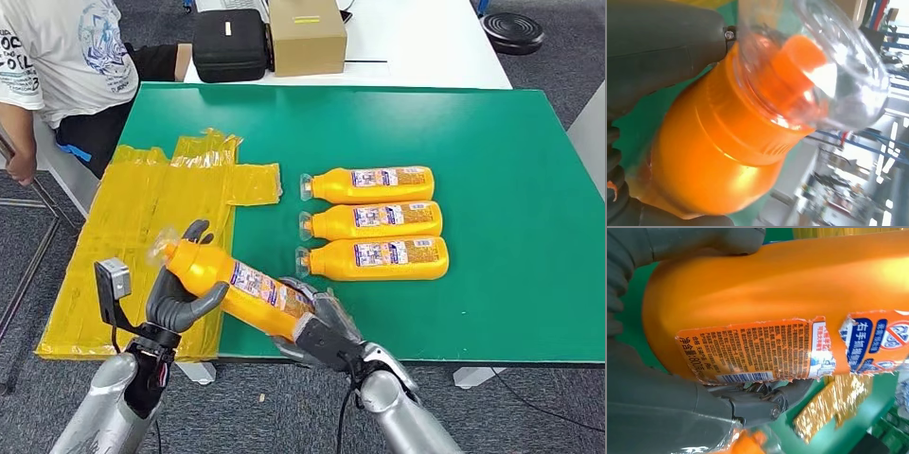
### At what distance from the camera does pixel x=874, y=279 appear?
~8.4 cm

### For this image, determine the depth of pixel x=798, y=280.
~8.7 cm

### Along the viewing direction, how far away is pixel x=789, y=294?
~8.8 cm

